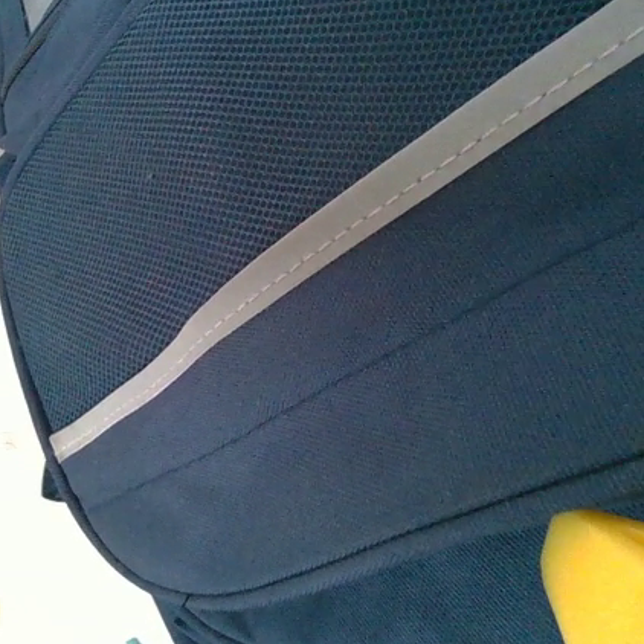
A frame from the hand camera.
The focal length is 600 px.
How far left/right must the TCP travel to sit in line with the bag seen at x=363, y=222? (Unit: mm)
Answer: Roughly 22 millimeters right for the bag seen at x=363, y=222.
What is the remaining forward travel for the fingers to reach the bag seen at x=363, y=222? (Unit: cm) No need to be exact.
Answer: 4 centimeters ahead.
